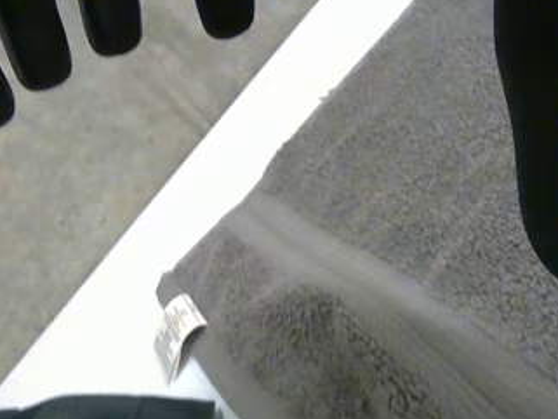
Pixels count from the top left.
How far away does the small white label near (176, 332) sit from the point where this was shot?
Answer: About 39.9 cm
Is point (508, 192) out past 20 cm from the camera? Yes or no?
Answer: Yes
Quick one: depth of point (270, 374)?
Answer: About 31.6 cm
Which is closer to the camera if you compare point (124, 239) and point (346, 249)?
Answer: Point (346, 249)
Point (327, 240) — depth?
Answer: About 36.3 cm
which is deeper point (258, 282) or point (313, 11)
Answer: Point (313, 11)
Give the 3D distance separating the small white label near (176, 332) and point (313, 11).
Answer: About 39.3 cm
